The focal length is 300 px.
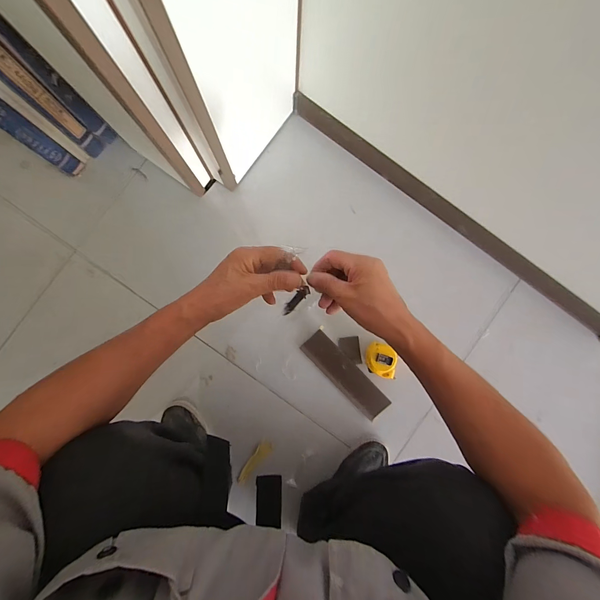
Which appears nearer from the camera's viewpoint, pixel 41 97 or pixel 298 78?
pixel 41 97

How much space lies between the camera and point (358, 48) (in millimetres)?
541

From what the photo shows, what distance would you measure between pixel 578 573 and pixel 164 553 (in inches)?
11.59

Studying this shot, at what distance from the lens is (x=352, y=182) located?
2.155 ft

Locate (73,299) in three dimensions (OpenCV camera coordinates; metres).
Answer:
(-0.471, -0.001, 0.634)

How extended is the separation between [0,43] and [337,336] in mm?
674

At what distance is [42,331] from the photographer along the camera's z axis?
25.02 inches

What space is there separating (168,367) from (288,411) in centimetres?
31.1

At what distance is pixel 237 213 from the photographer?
67.3cm

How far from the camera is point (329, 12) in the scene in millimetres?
501

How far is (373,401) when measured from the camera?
25.61 inches

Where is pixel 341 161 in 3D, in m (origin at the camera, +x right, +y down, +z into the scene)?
(0.087, -0.294, 0.647)

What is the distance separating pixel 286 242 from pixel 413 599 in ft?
1.96

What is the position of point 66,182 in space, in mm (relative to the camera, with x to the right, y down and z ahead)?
(-487, -245, 635)

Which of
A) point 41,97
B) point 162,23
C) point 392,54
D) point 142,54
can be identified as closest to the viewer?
point 162,23

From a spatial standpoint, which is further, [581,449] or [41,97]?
[581,449]

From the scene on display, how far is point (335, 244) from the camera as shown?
0.69 meters

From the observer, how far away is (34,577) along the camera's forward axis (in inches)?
8.41

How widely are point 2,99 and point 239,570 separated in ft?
2.21

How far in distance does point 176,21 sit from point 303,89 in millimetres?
241

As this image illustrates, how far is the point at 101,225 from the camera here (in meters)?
0.64

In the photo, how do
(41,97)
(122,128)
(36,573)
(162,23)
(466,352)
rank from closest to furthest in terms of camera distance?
(36,573), (162,23), (41,97), (122,128), (466,352)

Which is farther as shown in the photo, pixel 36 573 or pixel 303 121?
pixel 303 121
